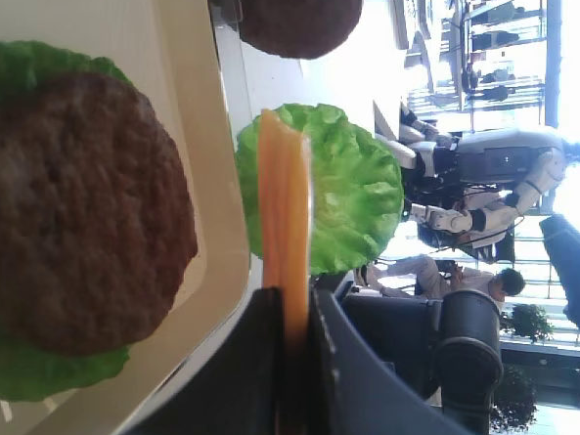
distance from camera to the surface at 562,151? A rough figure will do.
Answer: around 1.27 meters
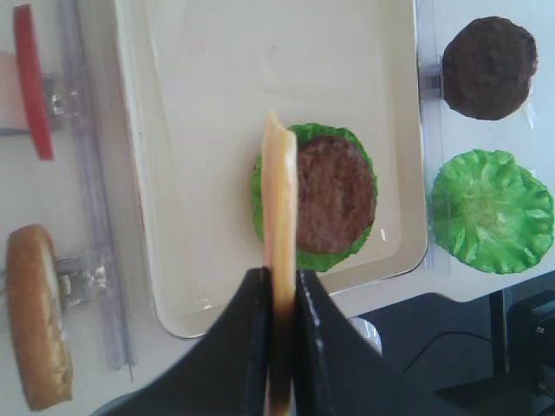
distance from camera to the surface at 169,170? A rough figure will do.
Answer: around 0.31 meters
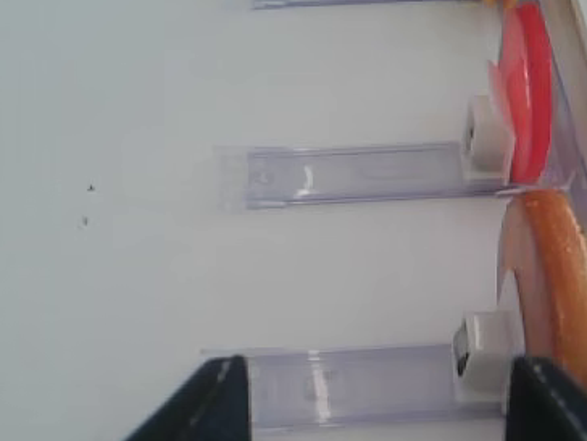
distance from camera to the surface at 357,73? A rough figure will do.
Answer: around 0.44 meters
